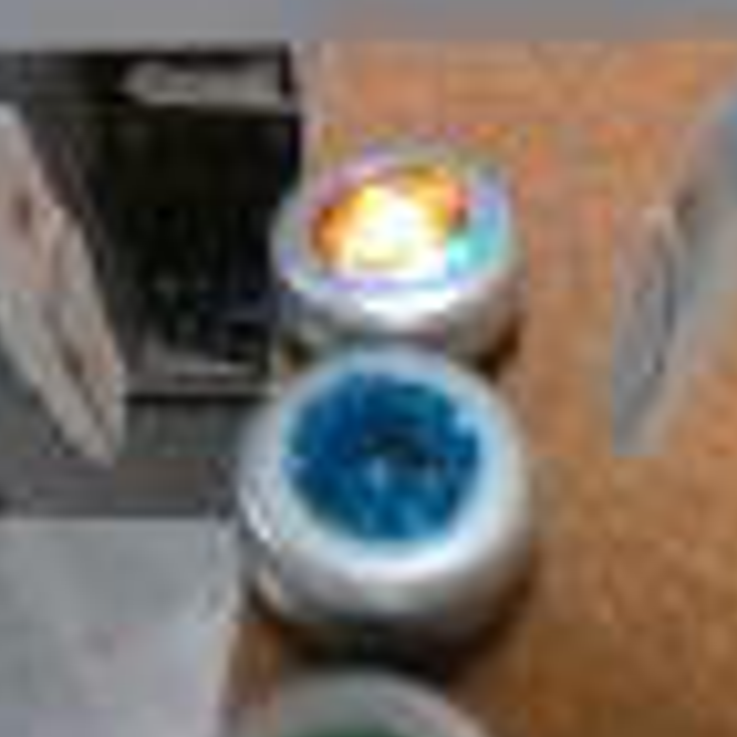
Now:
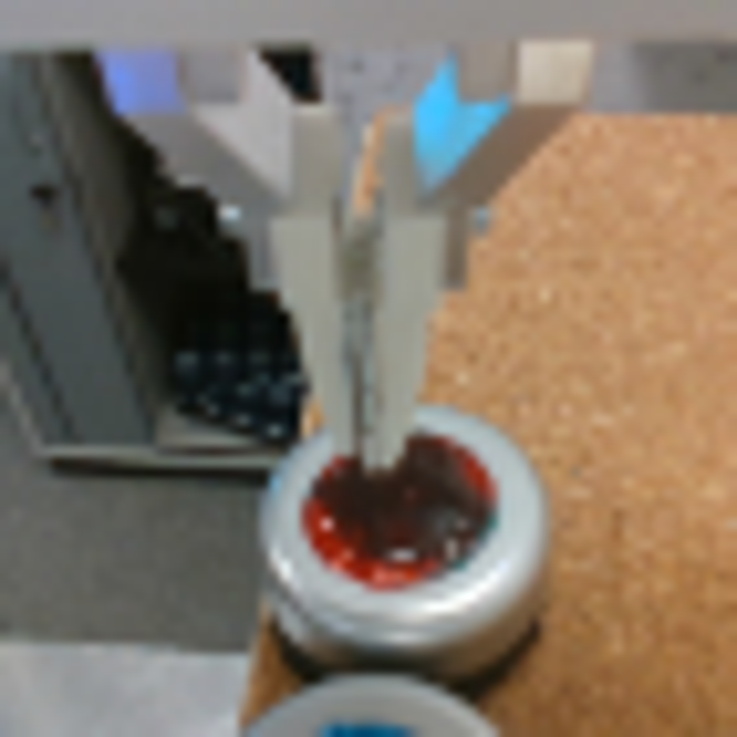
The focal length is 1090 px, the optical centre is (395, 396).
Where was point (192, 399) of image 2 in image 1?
[171, 326]
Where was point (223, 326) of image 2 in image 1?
[197, 253]
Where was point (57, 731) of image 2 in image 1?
[71, 596]
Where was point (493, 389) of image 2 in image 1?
hidden
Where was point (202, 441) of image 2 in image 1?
[184, 365]
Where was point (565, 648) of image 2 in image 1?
[538, 356]
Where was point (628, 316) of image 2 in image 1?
[585, 96]
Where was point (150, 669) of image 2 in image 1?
[155, 537]
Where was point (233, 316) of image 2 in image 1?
[207, 242]
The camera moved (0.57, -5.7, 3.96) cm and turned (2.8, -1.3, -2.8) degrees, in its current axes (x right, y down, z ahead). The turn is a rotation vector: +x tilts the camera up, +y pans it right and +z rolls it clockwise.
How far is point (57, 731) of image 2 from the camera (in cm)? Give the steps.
In image 1: (71, 596)
Lens distortion: small
Without the rotation = (71, 596) rotated by (-2.8, 1.3, 2.8) degrees = (84, 634)
Shift in y = 634 - 731 = -97 px
Pixels from centre = 634 - 396 = 238 px
Depth = (focal length * move down - pixels from centre * move ahead) / shift = (1090 * (-5.7) - 238 * 3.96) / (-97) = (-6213 - 942.48) / (-97) = -7155.48 / (-97) = 73.8 cm
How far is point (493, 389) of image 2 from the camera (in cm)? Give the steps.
In image 1: hidden, so can't triangulate
Depth: about 32.7 cm
